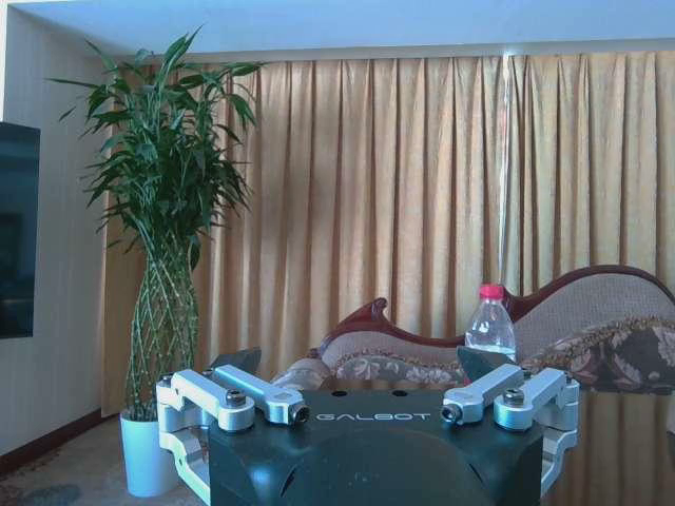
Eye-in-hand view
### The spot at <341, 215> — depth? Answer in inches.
I'd say 101.2in.

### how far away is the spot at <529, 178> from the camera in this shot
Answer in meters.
About 2.467m from the camera.

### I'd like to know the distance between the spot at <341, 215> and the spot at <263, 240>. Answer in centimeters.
Around 51.0cm, point to point.

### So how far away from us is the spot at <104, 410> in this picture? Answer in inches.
About 104.0in.

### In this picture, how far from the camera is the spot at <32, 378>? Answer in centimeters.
Close to 212.9cm.

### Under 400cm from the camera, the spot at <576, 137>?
Yes.

